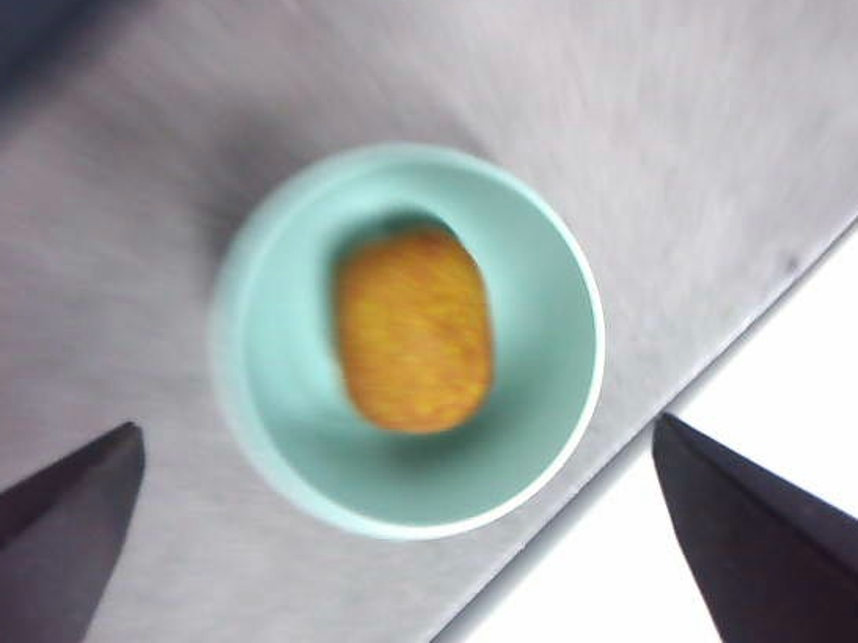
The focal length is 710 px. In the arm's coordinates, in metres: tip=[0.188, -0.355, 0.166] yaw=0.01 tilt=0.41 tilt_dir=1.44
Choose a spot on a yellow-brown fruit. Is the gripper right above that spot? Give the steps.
Yellow-brown fruit: at (414, 329)
Going straight down, the gripper lands at: (387, 374)
Gap right in the image: about 0.009 m
Gap up in the image: about 0.014 m
Image right, in the arm's axes = (cos(yaw), sin(yaw)) = (cos(0.01), sin(0.01)) = (1.000, 0.010)
Image up, in the arm's axes = (-sin(yaw), cos(yaw)) = (-0.010, 1.000)
Move = gap right * image right + gap up * image up = 0.009 * (1.000, 0.010) + 0.014 * (-0.010, 1.000) = (0.009, 0.014) m
Goal = tip + move = (0.188, -0.355) + (0.009, 0.014) = (0.197, -0.341) m
Distance to move = sqrt(0.009^2 + 0.014^2) = 0.017 m
Lined up (within 0.02 m)? 0.017 < 0.02, so yes
